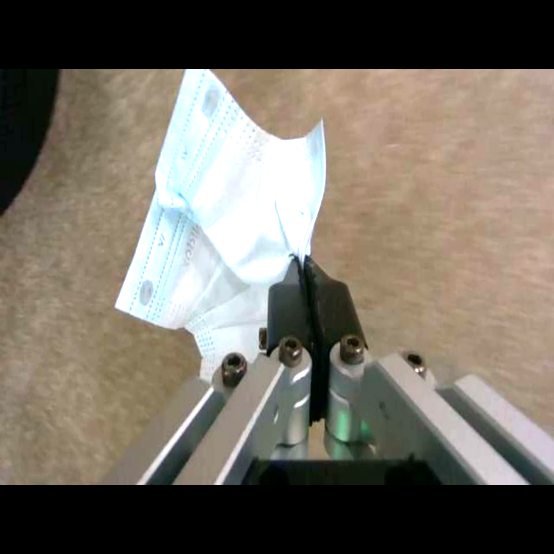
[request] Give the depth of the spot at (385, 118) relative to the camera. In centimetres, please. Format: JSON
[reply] {"result_cm": 22.2}
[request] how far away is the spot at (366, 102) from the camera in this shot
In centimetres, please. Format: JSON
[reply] {"result_cm": 22.6}
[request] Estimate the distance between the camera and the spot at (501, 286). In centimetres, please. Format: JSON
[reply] {"result_cm": 19.5}
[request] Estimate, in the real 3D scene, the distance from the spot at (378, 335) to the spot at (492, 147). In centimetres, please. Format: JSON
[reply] {"result_cm": 14.0}
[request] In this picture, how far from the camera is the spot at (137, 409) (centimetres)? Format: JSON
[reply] {"result_cm": 20.9}
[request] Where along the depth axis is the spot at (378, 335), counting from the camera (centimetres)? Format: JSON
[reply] {"result_cm": 19.8}
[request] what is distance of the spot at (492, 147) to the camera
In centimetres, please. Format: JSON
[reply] {"result_cm": 21.1}
